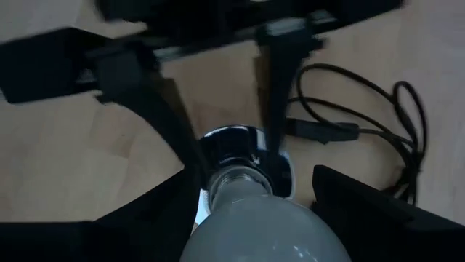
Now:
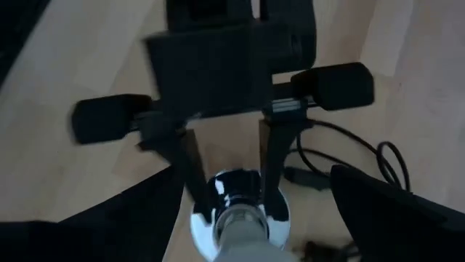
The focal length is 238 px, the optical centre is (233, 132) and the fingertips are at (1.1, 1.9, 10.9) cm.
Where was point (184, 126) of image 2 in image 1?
[157, 69]
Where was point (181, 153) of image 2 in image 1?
[159, 103]
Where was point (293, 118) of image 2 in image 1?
[296, 41]
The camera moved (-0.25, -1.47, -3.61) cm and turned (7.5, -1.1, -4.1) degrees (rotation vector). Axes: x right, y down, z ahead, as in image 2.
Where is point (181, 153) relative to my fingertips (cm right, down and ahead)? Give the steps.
Match in image 1: (159, 103)
Lens distortion: small
Corrected for the turn = (159, 103) rotated by (-7.5, 1.1, 4.1) degrees = (166, 129)
Disparity in y = 129 - 153 = -24 px
Pixels from centre = 129 - 132 = -3 px
Depth = (focal length * move down - pixels from centre * move ahead) / disparity = (238 * (-1.47) - (-3) * (-3.61)) / (-24) = (-349.86 - 10.83) / (-24) = -360.69 / (-24) = 15.0 cm
Right of the camera = (x - centre x) * depth / focal length = (181 - 233) * 15.0 / 238 = -3.3 cm
Down from the camera = (y - centre y) * depth / focal length = (153 - 132) * 15.0 / 238 = 1.3 cm
From the fingertips = (right, down, depth) - fingertips = (-3.3, 1.3, 15.0) - (1.1, 1.9, 10.9) = (-4.4, -0.6, 4.1) cm
Between the fingers? no
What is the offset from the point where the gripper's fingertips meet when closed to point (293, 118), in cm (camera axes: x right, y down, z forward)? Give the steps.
Match in image 1: (296, 41)
Lens distortion: small
Corrected for the turn = (296, 41) rotated by (-7.5, 1.1, 4.1) degrees = (303, 79)
Disparity in y = 79 - 118 = -39 px
Pixels from centre = 79 - 132 = -53 px
Depth = (focal length * move down - pixels from centre * move ahead) / disparity = (238 * (-1.47) - (-53) * (-3.61)) / (-39) = (-349.86 - 191.33) / (-39) = -541.19 / (-39) = 13.9 cm
Right of the camera = (x - centre x) * depth / focal length = (293 - 233) * 13.9 / 238 = 3.5 cm
Down from the camera = (y - centre y) * depth / focal length = (118 - 132) * 13.9 / 238 = -0.8 cm
From the fingertips = (right, down, depth) - fingertips = (3.5, -0.8, 13.9) - (1.1, 1.9, 10.9) = (2.4, -2.7, 3.0) cm
Between the fingers? no
